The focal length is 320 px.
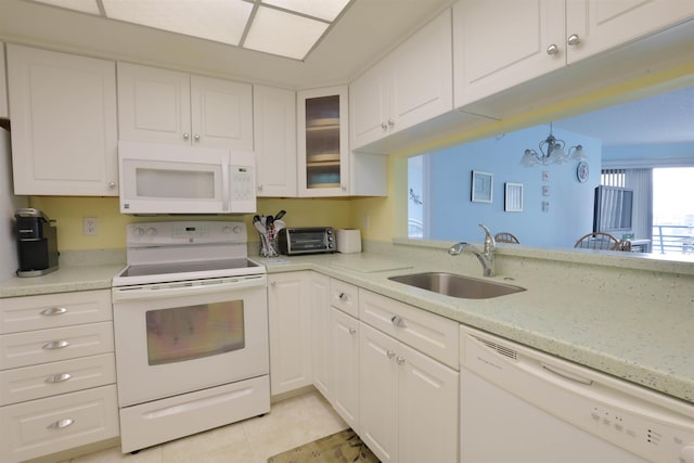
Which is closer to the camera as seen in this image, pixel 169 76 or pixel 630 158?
pixel 169 76

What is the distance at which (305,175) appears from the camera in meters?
2.40

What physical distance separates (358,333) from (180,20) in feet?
5.85

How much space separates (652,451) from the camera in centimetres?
60

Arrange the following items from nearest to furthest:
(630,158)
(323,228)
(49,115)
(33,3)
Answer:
(33,3), (49,115), (323,228), (630,158)

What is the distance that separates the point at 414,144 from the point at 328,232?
3.17 feet

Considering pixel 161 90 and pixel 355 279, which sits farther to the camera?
pixel 161 90

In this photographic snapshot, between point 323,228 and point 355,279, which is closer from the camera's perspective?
point 355,279

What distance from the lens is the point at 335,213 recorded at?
290cm

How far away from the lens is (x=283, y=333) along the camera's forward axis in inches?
79.6

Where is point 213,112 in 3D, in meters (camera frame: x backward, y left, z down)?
(-2.12, 0.90, -0.80)

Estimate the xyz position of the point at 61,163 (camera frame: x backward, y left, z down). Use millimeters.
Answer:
(-1780, 1608, -385)

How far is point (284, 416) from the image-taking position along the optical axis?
193 centimetres

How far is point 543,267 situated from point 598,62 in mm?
803

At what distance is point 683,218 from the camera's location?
18.8 feet

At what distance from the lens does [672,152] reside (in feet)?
18.5

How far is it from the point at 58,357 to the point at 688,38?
2705mm

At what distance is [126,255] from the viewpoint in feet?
7.08

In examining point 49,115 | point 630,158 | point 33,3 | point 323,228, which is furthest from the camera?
point 630,158

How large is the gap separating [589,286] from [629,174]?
266 inches

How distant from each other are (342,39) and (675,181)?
7.16 meters

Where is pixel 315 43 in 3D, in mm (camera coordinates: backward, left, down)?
(-1783, 180, -1058)

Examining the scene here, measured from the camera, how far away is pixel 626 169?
20.0 feet
